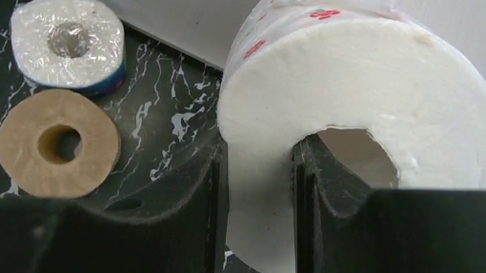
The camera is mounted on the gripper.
<question>Would you mind estimating how wide the tan roll near 32,127 is?
Options: 23.8 centimeters | 5.4 centimeters | 50.0 centimeters | 11.3 centimeters</question>
<answer>11.3 centimeters</answer>
<question>how far is it the white roll near 67,37 to the tan roll near 32,127
Options: 9.9 centimeters | 6.9 centimeters</question>
<answer>9.9 centimeters</answer>
<question>Camera distance of the tan roll near 32,127?
Options: 17.6 centimeters | 78.9 centimeters | 37.3 centimeters</question>
<answer>37.3 centimeters</answer>
